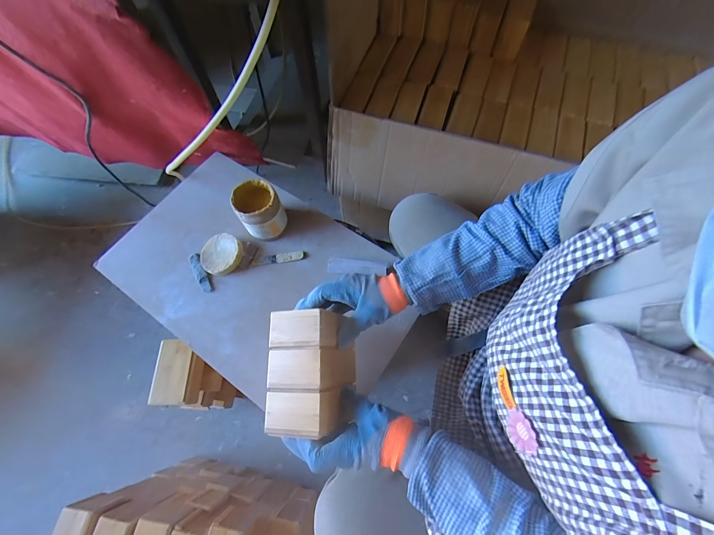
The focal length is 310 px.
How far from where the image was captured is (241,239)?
0.625 m

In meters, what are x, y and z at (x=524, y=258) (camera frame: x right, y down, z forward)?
(0.215, -0.011, 0.392)

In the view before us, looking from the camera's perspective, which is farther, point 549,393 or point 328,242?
point 328,242

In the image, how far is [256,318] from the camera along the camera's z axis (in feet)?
1.846

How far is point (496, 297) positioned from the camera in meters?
0.498

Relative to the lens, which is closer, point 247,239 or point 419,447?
point 419,447

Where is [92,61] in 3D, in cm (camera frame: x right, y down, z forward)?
(-38.5, -30.0, 44.4)

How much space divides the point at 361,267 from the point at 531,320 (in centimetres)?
35.2

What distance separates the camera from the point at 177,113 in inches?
21.61

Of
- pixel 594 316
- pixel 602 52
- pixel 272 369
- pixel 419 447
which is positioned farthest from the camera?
pixel 602 52

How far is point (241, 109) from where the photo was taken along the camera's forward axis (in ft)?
4.393

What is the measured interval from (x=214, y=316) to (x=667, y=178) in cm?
60.7

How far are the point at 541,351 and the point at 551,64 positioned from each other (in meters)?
0.722

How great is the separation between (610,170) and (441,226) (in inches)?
11.03

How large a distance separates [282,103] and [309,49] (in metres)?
0.176

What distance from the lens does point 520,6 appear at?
62.3cm

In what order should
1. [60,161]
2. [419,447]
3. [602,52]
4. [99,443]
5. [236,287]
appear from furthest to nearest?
[60,161] > [99,443] > [602,52] > [236,287] > [419,447]

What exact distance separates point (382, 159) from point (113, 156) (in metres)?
0.730

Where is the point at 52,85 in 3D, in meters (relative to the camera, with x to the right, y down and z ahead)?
(-0.522, -0.313, 0.524)

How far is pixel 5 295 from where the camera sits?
103.3 cm

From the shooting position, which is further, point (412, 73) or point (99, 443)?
point (99, 443)

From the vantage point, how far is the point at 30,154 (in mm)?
1183

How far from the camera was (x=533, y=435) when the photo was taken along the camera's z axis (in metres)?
0.261
